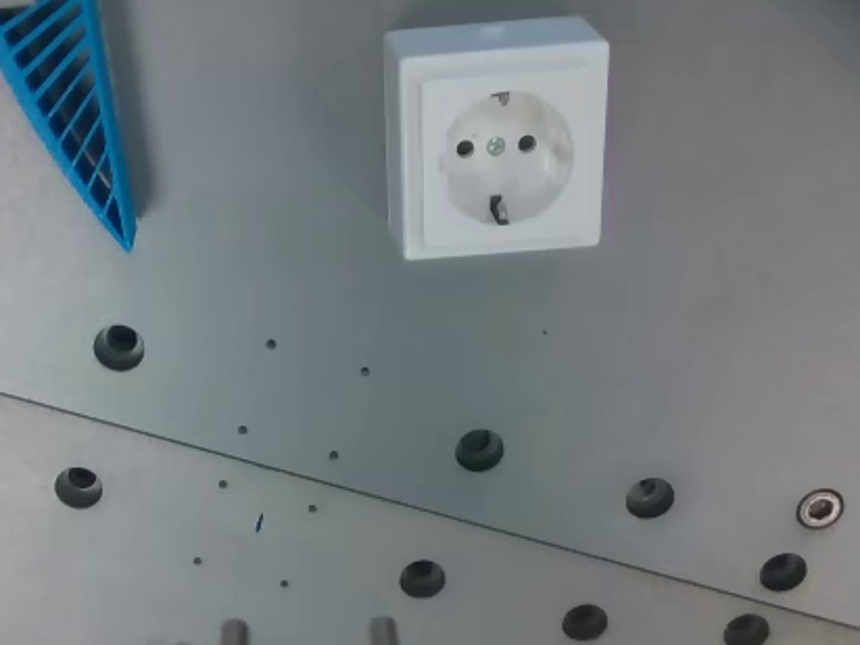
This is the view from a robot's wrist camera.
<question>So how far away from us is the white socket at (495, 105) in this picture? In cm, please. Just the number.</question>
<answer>38.3</answer>
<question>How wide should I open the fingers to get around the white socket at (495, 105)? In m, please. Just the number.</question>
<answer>0.064</answer>
